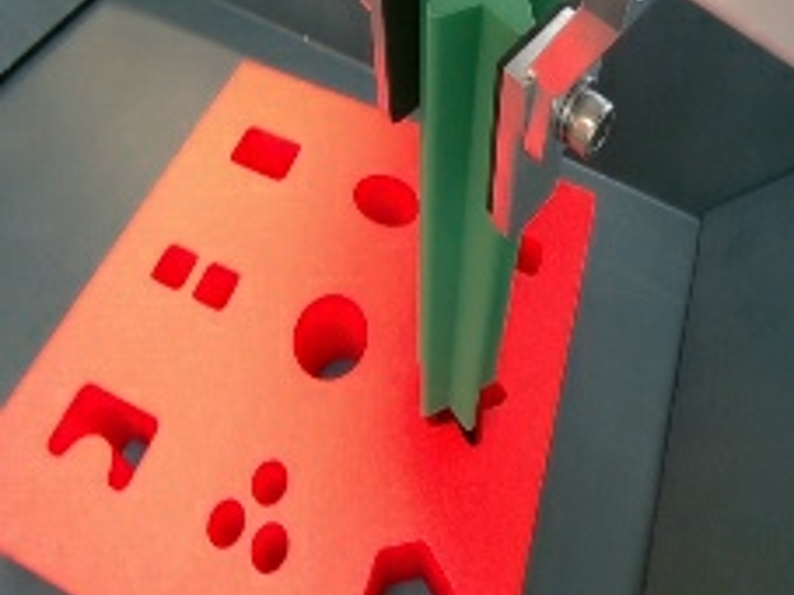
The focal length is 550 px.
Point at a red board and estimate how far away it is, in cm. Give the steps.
Location: (274, 491)
Edge pixels: (74, 312), (538, 491)
Size in pixels = √((538 − 74)² + (491 − 312)²) = 497 px
Actual size ≈ 22.5 cm
Depth = focal length × actual size ÷ size in pixels = 550 × 22.5 ÷ 497 = 24.9 cm
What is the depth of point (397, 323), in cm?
26.5
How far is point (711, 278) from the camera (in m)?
0.328
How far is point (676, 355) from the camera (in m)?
0.320
